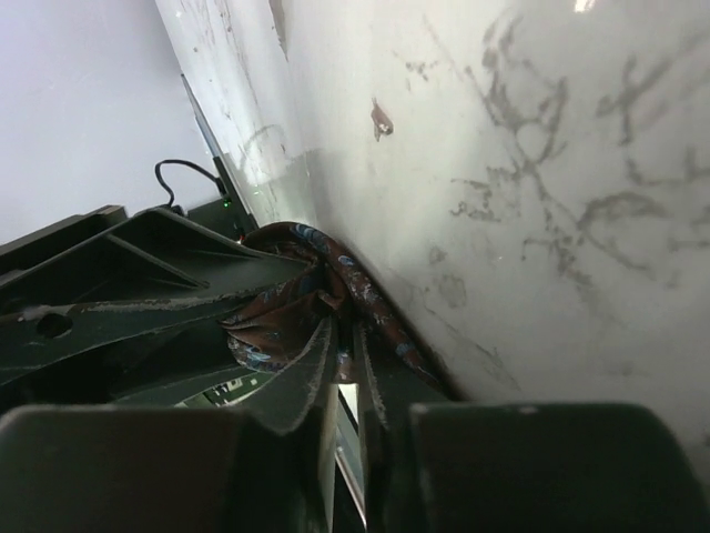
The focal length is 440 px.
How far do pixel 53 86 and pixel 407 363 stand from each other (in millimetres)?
784

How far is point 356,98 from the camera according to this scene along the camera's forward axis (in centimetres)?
8.8

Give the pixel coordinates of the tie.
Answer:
[277,317]

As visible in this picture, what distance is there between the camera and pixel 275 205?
0.27 m

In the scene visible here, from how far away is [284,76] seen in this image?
132 millimetres

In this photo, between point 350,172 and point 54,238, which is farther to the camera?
point 54,238

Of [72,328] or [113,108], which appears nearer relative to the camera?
[72,328]

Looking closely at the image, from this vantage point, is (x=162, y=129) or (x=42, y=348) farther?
(x=162, y=129)

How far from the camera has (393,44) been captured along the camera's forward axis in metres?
0.07

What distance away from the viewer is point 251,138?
254 mm

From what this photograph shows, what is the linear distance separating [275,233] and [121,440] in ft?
0.45

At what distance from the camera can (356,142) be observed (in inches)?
3.88

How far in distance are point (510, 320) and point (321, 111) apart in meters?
0.07

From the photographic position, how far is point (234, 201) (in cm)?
57.3

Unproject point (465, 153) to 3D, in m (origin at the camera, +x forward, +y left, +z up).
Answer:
(0.061, -0.016, 0.016)

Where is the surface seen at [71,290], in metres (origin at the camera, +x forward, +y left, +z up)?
(0.153, 0.100, -0.008)

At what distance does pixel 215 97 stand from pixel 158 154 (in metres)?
0.54

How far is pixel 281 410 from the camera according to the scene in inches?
2.96
